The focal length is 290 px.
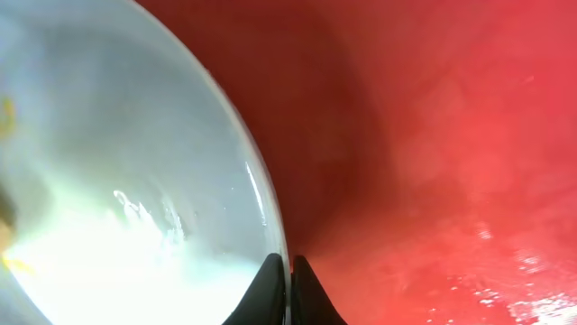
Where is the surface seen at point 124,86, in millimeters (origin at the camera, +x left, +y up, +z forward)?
(58, 27, 104)

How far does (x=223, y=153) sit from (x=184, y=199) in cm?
2.5

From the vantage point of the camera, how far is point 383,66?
0.083 meters

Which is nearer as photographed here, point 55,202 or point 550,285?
point 550,285

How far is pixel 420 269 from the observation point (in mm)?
92

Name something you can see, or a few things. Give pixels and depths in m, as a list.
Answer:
- mint-blue plate (118, 181): 0.114 m

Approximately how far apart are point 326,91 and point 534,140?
5.7 centimetres

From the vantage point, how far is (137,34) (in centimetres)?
9.9

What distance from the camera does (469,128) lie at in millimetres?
81

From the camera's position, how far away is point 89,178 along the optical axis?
11.8cm

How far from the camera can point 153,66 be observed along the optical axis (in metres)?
0.100

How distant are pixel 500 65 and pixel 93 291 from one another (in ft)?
0.580

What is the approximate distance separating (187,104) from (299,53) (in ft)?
0.135

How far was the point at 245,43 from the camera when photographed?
9.3cm

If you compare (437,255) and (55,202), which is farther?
(55,202)

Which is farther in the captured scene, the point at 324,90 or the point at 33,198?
the point at 33,198

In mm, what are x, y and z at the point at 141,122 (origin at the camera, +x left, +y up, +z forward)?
(52, 14, 106)

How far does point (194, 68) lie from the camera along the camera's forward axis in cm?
9.7
